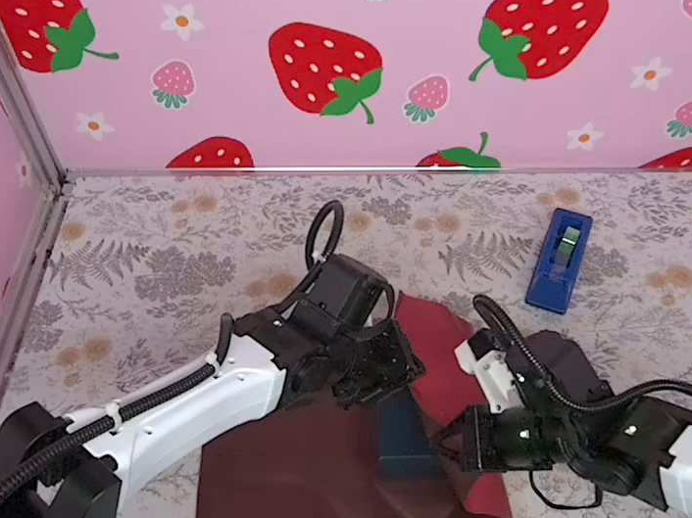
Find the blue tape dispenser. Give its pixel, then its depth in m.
(554, 276), 1.020 m
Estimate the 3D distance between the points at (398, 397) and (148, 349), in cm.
39.8
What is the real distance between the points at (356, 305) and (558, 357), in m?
0.191
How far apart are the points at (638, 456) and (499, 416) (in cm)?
17.2
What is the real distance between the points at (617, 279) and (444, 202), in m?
0.302
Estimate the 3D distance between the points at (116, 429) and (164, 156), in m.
0.832
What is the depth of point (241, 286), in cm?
109.4
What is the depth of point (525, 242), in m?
1.149
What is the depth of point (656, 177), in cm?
125.0
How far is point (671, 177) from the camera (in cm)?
124.7
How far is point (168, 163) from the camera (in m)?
1.265
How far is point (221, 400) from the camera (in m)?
0.551
